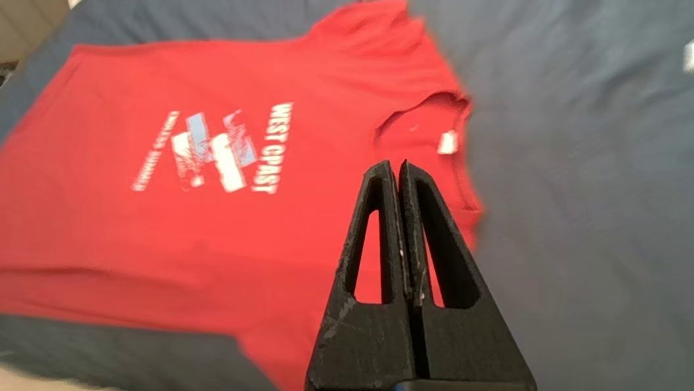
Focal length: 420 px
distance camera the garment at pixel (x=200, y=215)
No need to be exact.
48 cm.
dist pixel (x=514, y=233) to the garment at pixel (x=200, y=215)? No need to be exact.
Around 34 cm.
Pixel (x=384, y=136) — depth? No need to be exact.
Roughly 50 cm from the viewpoint.
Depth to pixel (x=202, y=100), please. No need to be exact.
Close to 59 cm.
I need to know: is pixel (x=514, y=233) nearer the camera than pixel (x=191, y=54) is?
yes
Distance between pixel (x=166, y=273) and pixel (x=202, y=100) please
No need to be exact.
They're about 26 cm apart.
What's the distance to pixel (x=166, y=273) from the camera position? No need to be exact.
The depth is 45 cm.
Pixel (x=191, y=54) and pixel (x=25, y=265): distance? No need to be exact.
Looks like 37 cm.
